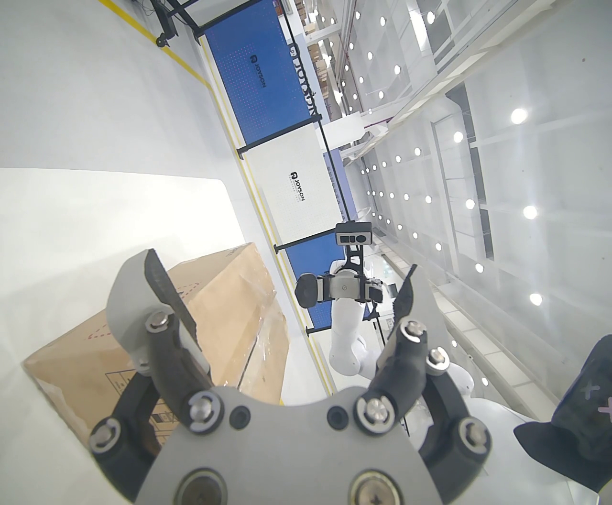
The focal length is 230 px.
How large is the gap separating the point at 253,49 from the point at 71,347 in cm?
357.7

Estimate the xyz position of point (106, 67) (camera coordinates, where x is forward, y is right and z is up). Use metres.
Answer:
(1.206, -1.076, 1.099)

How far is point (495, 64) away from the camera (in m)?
3.083

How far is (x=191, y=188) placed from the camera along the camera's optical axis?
58.1 centimetres

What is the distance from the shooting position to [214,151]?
2.384 meters

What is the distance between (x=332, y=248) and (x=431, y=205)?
380.3 cm

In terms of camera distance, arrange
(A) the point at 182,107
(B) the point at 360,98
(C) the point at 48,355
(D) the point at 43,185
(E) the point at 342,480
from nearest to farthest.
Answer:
(E) the point at 342,480 → (C) the point at 48,355 → (D) the point at 43,185 → (A) the point at 182,107 → (B) the point at 360,98

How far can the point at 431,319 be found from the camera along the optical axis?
87mm

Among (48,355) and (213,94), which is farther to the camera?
(213,94)

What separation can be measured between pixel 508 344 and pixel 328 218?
14.779 feet

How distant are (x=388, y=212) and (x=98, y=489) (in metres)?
7.598

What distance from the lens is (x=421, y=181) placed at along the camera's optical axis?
5601mm

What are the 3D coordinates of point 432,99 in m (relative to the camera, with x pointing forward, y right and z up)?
(4.375, 2.819, 3.146)

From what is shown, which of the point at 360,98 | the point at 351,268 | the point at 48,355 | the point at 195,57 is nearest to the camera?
the point at 48,355

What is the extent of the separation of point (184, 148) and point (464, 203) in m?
5.158

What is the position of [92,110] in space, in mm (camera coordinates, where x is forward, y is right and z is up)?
(1063, -1000, 735)

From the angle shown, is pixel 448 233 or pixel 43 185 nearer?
pixel 43 185

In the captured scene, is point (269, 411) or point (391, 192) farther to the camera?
point (391, 192)

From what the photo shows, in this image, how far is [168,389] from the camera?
0.064 metres

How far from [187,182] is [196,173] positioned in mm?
1523

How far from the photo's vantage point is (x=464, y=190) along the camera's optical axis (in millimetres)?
4426

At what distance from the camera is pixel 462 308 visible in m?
5.262

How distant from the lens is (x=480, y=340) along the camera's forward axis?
4.652 m
